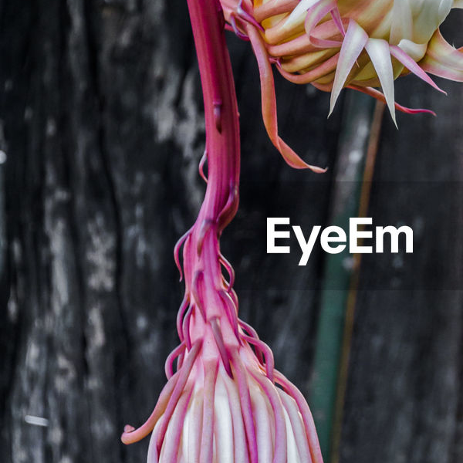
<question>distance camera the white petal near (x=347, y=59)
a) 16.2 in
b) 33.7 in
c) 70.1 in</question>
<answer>a)</answer>
